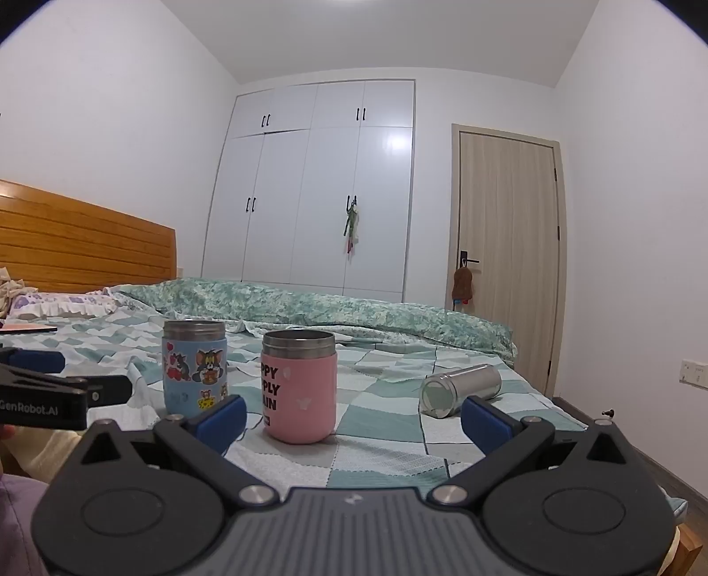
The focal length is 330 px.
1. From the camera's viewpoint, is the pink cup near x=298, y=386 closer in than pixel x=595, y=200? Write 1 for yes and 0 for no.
1
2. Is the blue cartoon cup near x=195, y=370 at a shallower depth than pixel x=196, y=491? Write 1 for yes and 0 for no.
0
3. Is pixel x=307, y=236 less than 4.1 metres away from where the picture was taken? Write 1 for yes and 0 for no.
1
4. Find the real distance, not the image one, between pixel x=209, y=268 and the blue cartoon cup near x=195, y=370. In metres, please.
2.532 metres
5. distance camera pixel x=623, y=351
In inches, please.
Pixel x=623, y=351 sits about 51.1 inches away.
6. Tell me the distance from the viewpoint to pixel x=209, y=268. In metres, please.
2.565 metres or so.
